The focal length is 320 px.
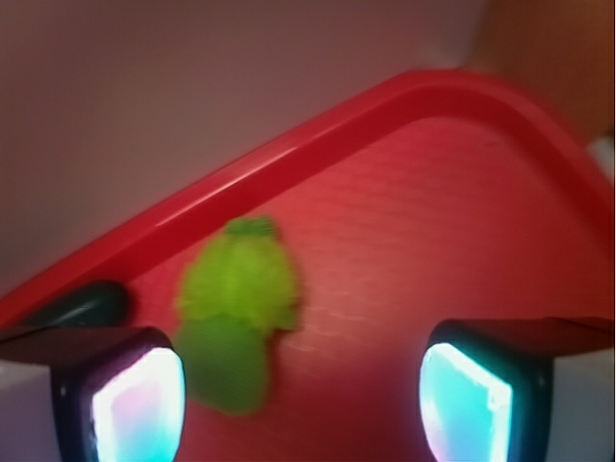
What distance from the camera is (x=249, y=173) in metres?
0.156

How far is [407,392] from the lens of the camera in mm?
127

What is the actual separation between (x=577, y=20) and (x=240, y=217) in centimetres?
16.9

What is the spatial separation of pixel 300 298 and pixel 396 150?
0.088 meters

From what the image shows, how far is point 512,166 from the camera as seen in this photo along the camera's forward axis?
151 millimetres

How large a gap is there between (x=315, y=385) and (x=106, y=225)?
0.127m

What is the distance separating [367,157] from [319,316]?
0.082 metres

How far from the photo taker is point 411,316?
0.136m

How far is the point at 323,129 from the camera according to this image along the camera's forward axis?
158 millimetres

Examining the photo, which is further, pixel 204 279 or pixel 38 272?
pixel 38 272

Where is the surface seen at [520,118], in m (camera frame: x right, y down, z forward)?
(0.111, -0.057, 0.147)

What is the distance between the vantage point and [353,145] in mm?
161

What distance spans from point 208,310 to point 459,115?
0.508ft

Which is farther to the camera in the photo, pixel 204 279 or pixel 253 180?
pixel 253 180

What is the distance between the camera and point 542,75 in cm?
13.6

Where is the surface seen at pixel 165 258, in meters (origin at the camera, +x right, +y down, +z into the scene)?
(-0.064, 0.011, 0.159)

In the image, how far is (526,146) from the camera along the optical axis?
0.488 ft

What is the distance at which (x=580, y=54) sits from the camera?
115 mm

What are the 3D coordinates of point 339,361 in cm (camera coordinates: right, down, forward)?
(2.0, 5.4, 13.4)

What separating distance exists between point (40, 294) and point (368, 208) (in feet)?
0.560
